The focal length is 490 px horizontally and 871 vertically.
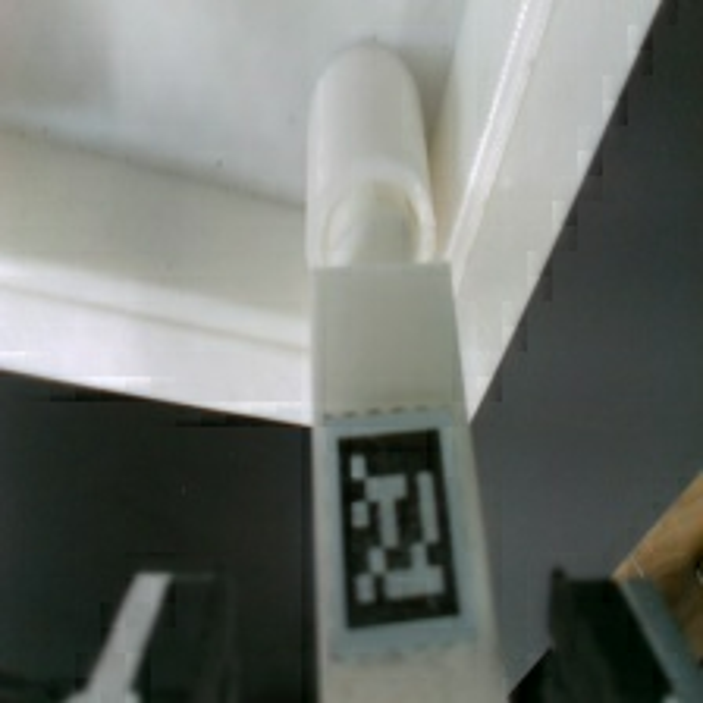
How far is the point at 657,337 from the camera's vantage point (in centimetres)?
19.4

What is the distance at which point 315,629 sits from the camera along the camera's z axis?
0.30m

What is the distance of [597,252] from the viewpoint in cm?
17.1

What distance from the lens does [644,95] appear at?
14.4 centimetres

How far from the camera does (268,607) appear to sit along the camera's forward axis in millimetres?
287

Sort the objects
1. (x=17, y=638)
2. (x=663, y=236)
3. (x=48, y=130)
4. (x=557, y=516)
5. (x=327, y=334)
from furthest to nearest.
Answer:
(x=17, y=638)
(x=557, y=516)
(x=663, y=236)
(x=48, y=130)
(x=327, y=334)

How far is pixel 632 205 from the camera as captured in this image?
16.2 centimetres

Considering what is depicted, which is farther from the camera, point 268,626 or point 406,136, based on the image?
point 268,626

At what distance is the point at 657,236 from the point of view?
16.9 centimetres

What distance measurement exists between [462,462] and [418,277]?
2.0 cm

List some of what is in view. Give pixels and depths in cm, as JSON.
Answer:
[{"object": "leg", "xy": [397, 472], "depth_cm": 7.6}]

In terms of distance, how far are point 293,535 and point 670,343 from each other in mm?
173

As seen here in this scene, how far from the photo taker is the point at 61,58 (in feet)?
0.42

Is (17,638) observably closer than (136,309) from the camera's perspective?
No

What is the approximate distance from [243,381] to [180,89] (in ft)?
0.16

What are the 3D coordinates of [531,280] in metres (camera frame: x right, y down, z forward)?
(0.048, -0.010, 0.135)

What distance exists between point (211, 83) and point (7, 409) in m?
0.13

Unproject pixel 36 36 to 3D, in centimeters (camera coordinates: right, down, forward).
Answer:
(-8.0, -4.4, 12.4)
